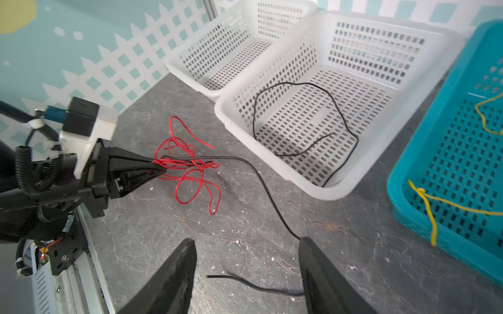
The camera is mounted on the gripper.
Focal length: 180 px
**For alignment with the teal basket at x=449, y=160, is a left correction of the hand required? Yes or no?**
No

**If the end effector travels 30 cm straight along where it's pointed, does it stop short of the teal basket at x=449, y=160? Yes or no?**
No

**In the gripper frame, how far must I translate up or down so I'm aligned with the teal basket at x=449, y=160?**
Down: 5.1 cm

